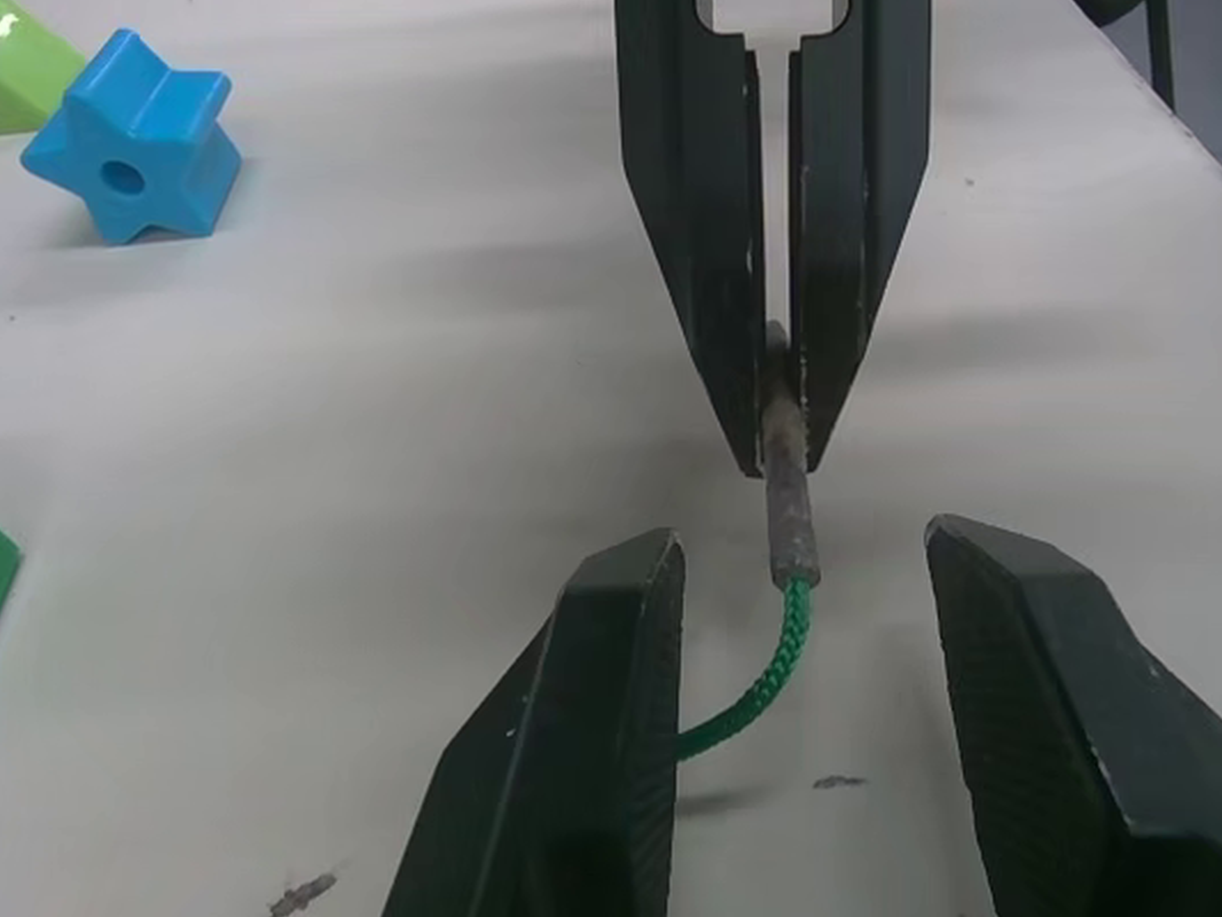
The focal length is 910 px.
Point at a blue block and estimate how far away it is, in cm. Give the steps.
Position in the image: (138, 145)
Edges: (96, 221), (203, 72)
Size in pixels = √((203 - 96)² + (221 - 72)²) = 183 px
Real size ≈ 3.8 cm
Depth = focal length · real size / size in pixels = 910 · 3.8 / 183 = 18.9 cm
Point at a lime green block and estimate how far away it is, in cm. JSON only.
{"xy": [35, 65], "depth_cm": 22.0}
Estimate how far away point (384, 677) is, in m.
0.117
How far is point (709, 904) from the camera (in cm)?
9.6
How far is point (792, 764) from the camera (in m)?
0.106
